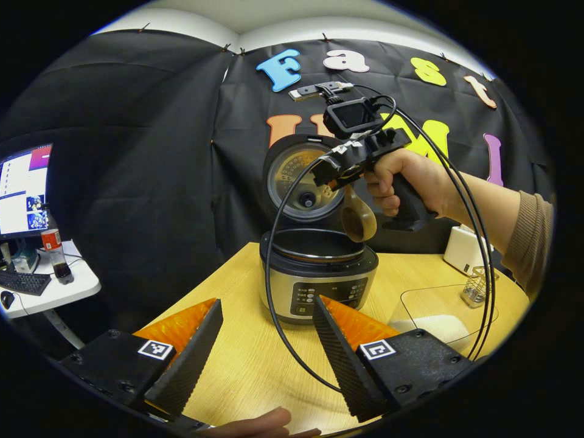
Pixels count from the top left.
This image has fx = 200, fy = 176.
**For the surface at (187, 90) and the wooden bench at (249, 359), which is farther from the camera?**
The surface at (187, 90) is further.

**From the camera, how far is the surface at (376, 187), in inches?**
Estimated at 8.9 in.

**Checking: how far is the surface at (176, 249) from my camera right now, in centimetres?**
I'd say 71.7 cm.

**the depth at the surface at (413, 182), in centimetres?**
Roughly 19.2 cm.

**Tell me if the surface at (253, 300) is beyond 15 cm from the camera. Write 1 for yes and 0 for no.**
1

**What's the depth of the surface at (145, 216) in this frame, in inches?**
Estimated at 23.6 in.

